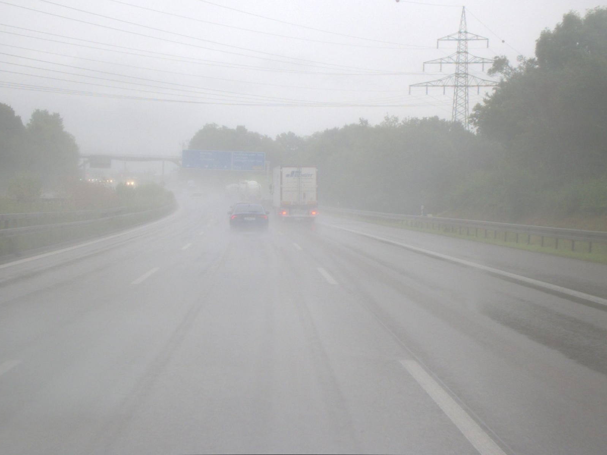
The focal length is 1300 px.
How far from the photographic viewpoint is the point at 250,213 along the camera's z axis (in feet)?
187

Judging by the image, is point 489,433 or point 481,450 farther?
point 489,433

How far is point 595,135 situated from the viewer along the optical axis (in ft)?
212

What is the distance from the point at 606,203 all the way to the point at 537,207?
12.5 m

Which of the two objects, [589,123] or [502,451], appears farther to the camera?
[589,123]

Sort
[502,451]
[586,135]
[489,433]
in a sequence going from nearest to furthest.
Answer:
[502,451], [489,433], [586,135]

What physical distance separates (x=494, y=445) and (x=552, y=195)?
57.6 metres

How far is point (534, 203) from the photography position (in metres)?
65.4

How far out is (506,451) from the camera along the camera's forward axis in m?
7.94

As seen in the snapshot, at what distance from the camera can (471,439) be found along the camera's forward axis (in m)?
8.40

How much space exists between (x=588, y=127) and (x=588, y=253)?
30.6 m

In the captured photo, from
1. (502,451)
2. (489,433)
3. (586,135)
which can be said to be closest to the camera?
(502,451)

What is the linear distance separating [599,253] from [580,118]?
104 feet

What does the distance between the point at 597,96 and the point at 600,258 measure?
976 inches

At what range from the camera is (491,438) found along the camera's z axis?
27.9 feet

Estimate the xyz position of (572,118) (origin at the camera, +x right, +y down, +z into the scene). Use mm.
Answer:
(13491, -5416, 65495)

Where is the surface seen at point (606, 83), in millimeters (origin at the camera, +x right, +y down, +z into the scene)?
(13205, -6241, 56808)

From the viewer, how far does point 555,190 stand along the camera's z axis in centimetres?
6481

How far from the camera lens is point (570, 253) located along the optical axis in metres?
37.4

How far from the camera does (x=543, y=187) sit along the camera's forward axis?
65533 millimetres

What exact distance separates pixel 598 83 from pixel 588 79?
415mm

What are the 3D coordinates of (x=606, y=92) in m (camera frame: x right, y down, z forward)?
(13.28, -5.90, 57.28)

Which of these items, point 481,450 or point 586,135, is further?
point 586,135
